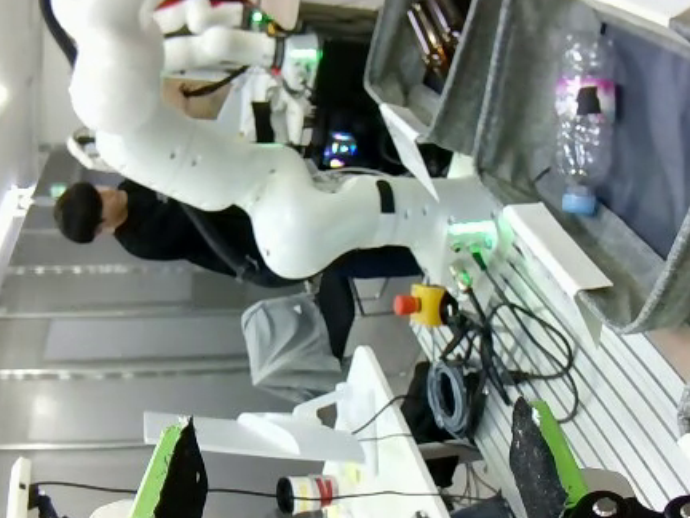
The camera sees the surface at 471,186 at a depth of 3.1 ft.
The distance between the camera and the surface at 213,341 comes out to 13.4 ft.
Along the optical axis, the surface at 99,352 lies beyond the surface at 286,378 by 1.9 ft.
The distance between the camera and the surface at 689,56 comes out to 1.3 ft.
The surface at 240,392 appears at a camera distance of 12.3 ft.
